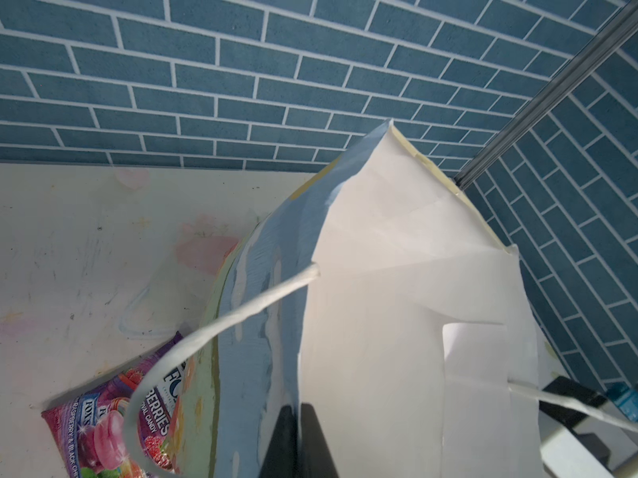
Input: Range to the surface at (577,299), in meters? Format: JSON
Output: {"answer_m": 0.619}
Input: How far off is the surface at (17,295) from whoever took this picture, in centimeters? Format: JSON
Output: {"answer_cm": 31.0}
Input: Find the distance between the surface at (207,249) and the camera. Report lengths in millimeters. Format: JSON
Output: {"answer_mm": 436}
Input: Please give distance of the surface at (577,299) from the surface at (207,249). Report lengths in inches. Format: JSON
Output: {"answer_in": 30.4}
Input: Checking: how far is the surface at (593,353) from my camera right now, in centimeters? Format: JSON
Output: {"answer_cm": 59.4}
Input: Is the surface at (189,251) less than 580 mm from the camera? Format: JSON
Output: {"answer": true}
